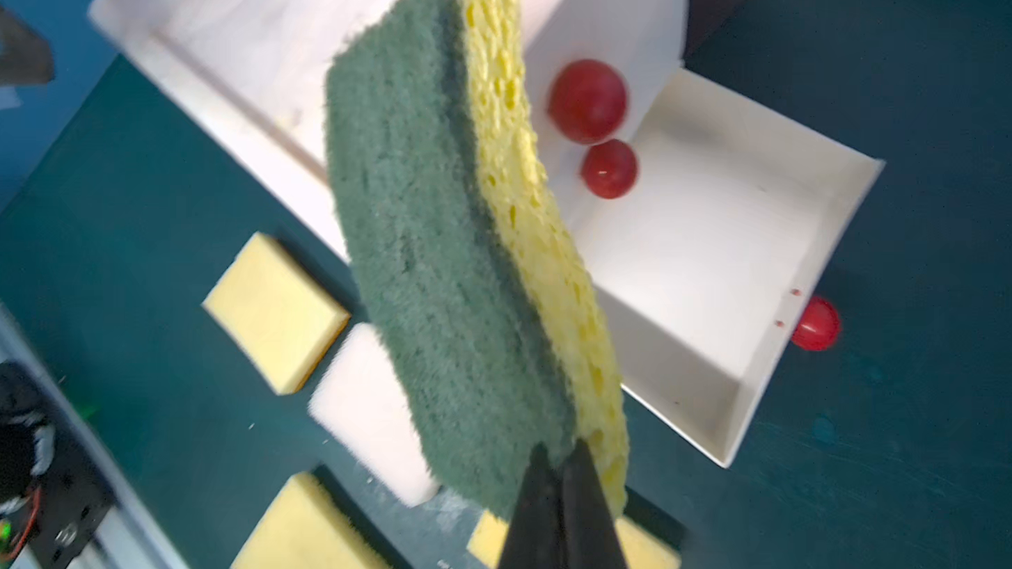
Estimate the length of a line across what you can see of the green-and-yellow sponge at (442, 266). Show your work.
Actual size ≈ 5.1 cm
Endpoints: (359, 289), (567, 233)
Size in pixels = √((567 - 359)² + (289 - 233)²) = 215 px
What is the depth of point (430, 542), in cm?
32.9
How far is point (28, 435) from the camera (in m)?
0.417
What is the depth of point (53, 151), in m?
0.557
